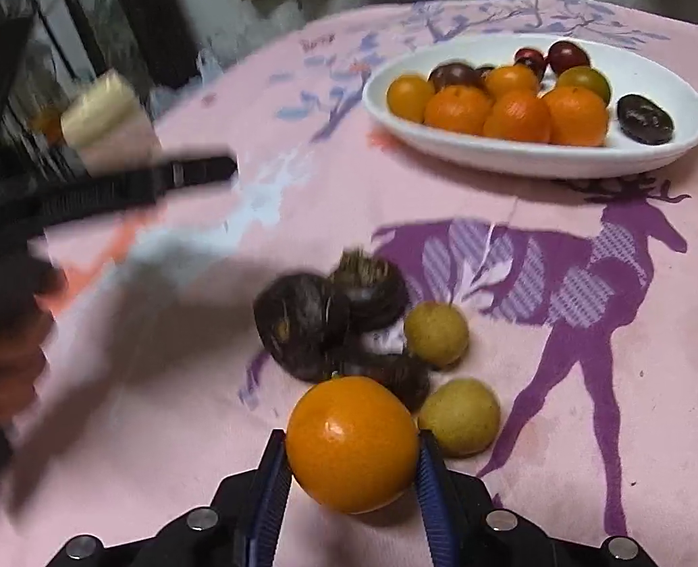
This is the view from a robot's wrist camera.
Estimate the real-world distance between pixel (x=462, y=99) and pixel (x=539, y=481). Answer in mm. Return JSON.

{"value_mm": 210}

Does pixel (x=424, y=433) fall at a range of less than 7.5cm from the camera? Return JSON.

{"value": false}

